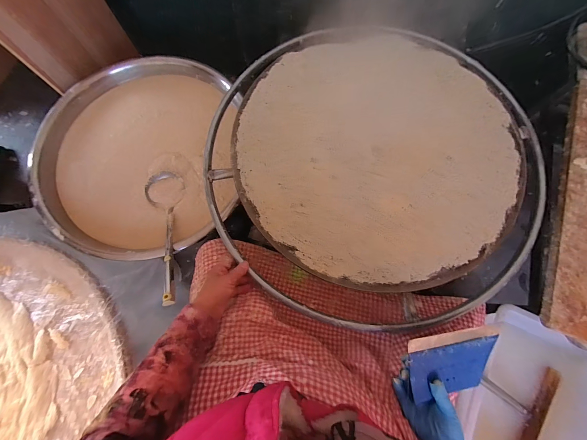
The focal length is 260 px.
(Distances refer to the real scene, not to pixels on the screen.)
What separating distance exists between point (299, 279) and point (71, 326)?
55.8 cm

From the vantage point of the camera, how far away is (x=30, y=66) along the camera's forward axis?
71.9cm

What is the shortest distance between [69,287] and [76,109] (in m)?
0.501

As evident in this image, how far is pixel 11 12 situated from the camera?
0.641 m

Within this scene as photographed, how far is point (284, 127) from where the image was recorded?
55.0 centimetres

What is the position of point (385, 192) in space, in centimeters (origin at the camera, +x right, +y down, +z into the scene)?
(17.9, -5.3, 51.1)

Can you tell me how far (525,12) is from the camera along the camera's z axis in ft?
2.470

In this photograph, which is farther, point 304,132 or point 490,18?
point 490,18

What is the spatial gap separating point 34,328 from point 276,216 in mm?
656

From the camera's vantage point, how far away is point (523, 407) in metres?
0.589

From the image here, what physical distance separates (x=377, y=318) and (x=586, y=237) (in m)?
0.426

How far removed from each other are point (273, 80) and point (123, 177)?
0.498 meters

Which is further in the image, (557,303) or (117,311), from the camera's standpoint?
(117,311)

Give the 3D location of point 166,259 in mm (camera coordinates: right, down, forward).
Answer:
(-299, 92, 619)

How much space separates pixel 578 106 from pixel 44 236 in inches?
50.54

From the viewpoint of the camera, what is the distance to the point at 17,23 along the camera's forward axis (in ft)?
2.167

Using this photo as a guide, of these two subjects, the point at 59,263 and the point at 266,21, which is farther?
the point at 266,21

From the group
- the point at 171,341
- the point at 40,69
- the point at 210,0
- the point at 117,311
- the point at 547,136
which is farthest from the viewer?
the point at 210,0

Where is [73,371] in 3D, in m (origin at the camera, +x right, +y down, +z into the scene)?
(-0.509, 0.349, 0.608)

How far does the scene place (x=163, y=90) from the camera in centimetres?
79.6

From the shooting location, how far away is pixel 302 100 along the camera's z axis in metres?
0.566

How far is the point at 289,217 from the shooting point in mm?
503

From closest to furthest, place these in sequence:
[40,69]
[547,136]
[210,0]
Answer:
[40,69], [547,136], [210,0]
